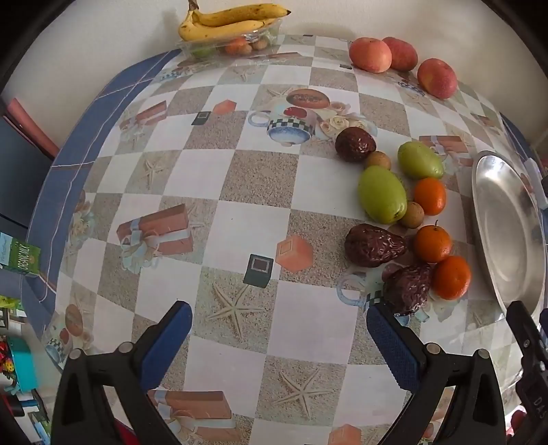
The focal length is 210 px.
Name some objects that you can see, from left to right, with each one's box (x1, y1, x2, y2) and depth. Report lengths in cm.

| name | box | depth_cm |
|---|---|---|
| green fruit | [358, 165, 407, 225] | 14.6 |
| green fruit | [398, 141, 444, 179] | 15.5 |

